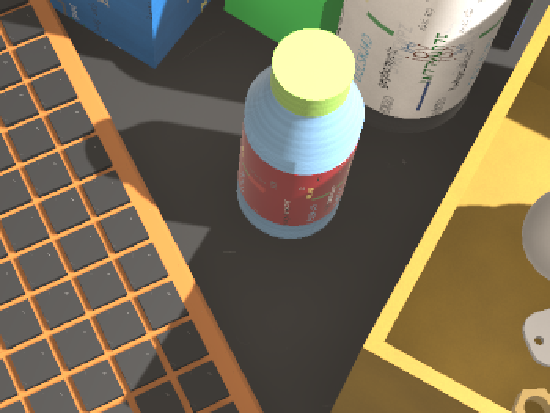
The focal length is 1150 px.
Prompt: How far does the camera sit from the point at x=536, y=208 in inches? Answer in a sentence.
Response: The depth of the point at x=536, y=208 is 19.2 inches.

Prompt: How far does the camera sit from the nut near x=542, y=401 in inches? Answer in a sentence.
Response: The depth of the nut near x=542, y=401 is 18.9 inches.

Prompt: How far does the camera sit from the keyboard near x=30, y=288 in inches? Answer in a sentence.
Response: The depth of the keyboard near x=30, y=288 is 18.7 inches.

Prompt: How far does the camera sit from the point at x=423, y=299 in inches? Answer in a sentence.
Response: The depth of the point at x=423, y=299 is 19.6 inches.

Prompt: How far does the camera sit from the point at x=3, y=319 in inches? Answer in a sentence.
Response: The depth of the point at x=3, y=319 is 18.4 inches.

Prompt: How far does the camera sit from the point at x=99, y=176 in inches? Answer in a sentence.
Response: The depth of the point at x=99, y=176 is 19.5 inches.

Prompt: Can you tell how far the point at x=492, y=159 is from the camera in inches? Answer in a sentence.
Response: The image puts the point at x=492, y=159 at a depth of 20.8 inches.

